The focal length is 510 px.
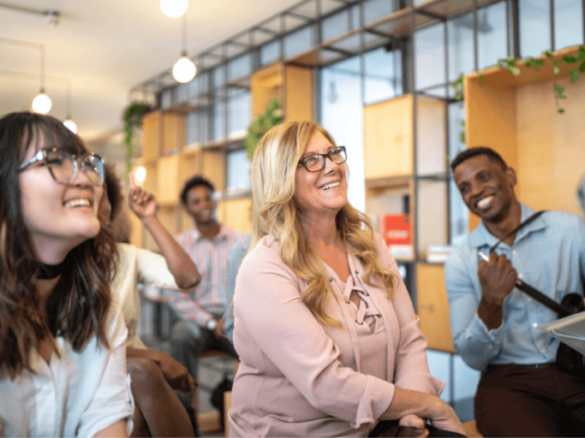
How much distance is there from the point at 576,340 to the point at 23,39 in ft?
15.9

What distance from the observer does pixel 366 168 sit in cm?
381

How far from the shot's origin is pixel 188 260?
8.03ft

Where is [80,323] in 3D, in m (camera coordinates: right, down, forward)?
(-0.51, 0.25, 1.21)

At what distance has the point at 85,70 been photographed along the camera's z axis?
6.32 metres

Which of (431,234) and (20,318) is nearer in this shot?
(20,318)

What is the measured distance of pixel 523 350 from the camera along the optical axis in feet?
7.36

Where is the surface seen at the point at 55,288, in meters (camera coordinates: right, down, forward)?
(-0.57, 0.17, 1.23)

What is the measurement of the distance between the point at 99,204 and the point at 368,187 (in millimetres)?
2760

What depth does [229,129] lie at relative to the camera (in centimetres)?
628

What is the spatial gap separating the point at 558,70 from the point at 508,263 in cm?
125

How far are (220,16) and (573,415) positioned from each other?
447 cm

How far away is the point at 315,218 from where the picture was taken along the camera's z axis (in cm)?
177

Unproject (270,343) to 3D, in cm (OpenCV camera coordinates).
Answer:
(-6, 35, 146)

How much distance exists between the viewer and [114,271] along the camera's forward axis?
144 centimetres

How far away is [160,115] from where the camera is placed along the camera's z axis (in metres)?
7.06

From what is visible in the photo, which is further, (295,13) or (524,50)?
(295,13)

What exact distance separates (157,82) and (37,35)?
7.82 feet

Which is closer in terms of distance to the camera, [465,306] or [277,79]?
[465,306]

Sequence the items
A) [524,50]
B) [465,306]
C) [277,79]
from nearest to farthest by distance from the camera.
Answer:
1. [465,306]
2. [524,50]
3. [277,79]

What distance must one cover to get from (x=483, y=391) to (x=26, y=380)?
1851 millimetres

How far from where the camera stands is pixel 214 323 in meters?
3.59

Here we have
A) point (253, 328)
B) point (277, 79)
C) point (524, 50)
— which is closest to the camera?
point (253, 328)
